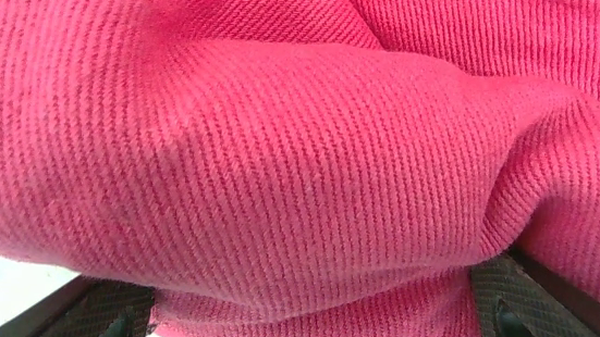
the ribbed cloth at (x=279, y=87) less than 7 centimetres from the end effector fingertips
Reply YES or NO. YES.
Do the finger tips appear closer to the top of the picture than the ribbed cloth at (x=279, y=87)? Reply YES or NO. NO.
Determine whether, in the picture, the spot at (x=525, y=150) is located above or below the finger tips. Above.
